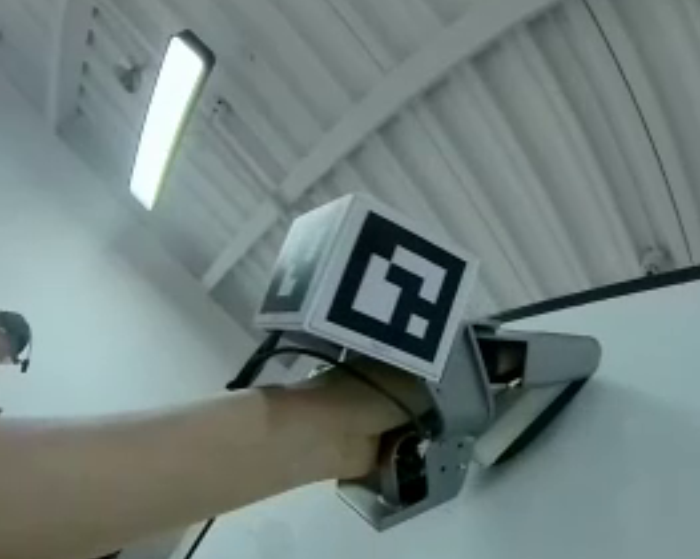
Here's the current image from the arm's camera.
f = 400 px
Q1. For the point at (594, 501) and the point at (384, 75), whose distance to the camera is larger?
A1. point at (384, 75)

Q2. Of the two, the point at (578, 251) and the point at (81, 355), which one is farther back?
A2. point at (81, 355)

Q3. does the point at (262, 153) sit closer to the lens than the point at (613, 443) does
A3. No

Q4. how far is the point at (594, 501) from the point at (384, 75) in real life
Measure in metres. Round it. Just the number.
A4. 1.6

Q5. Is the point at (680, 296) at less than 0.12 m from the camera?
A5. No

